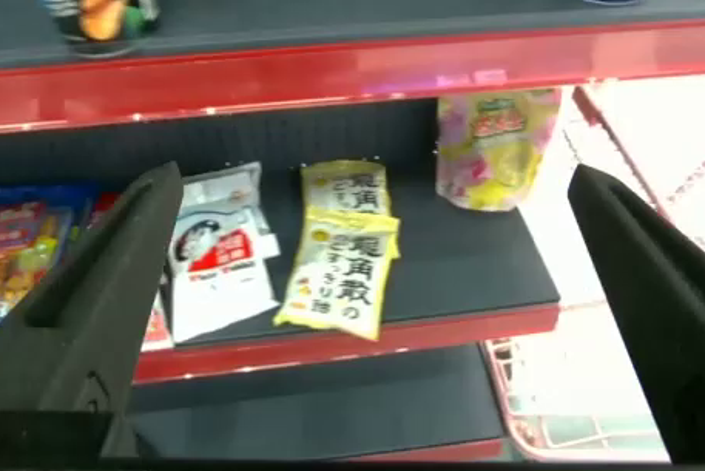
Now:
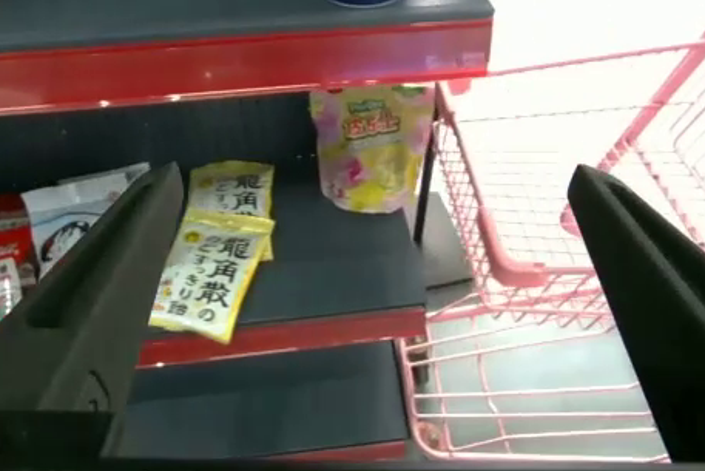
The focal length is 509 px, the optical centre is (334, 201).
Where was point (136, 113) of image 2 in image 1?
[264, 114]
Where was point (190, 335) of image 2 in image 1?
[336, 333]
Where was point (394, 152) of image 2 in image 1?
[518, 150]
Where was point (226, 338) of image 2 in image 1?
[373, 336]
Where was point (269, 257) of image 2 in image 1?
[397, 255]
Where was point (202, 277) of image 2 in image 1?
[339, 275]
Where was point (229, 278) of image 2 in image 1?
[366, 276]
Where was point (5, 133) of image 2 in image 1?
[125, 133]
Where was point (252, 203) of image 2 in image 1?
[372, 201]
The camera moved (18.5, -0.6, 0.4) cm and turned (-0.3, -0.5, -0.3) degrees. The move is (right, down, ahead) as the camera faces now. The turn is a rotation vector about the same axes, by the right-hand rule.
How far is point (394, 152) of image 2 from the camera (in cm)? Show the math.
In image 1: (518, 150)
Lens distortion: small
Corrected for the turn = (518, 150) rotated by (0.3, 0.5, 0.3) degrees = (523, 148)
Disparity in x = 523 − 394 = 129 px
Pixels from centre = 523 − 334 = 189 px
Depth = (focal length × move right − pixels from centre × move ahead) ÷ disparity = (509 × 18.5 − 189 × 0.4) ÷ 129 = (9416.5 − 75.6) ÷ 129 = 9340.9 ÷ 129 = 72.4 cm
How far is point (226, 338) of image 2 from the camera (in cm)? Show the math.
In image 1: (373, 336)
Lens distortion: small
Corrected for the turn = (373, 336) rotated by (0.3, 0.5, 0.3) degrees = (377, 333)
Disparity in x = 377 − 226 = 151 px
Pixels from centre = 377 − 334 = 43 px
Depth = (focal length × move right − pixels from centre × move ahead) ÷ disparity = (509 × 18.5 − 43 × 0.4) ÷ 151 = (9416.5 − 17.2) ÷ 151 = 9399.3 ÷ 151 = 62.2 cm
